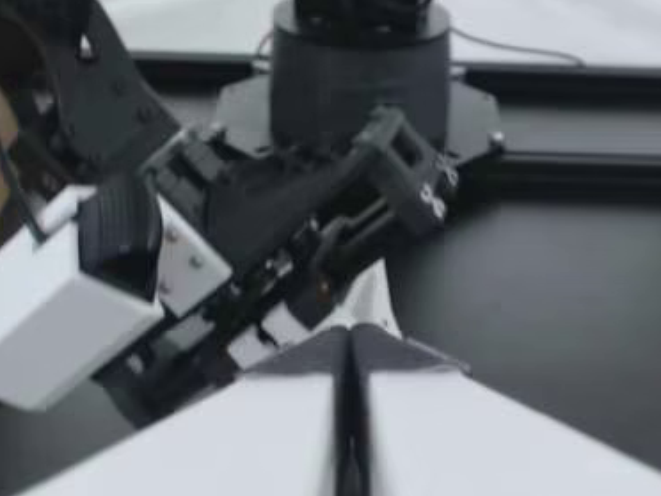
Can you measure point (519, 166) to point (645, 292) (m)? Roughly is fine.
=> About 0.15 meters.
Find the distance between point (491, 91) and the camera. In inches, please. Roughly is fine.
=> About 35 inches.
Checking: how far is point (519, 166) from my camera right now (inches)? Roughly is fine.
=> About 30 inches.
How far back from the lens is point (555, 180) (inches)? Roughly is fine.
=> About 30 inches.
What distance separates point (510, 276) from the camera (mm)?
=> About 659 millimeters.
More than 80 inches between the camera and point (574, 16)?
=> Nope.
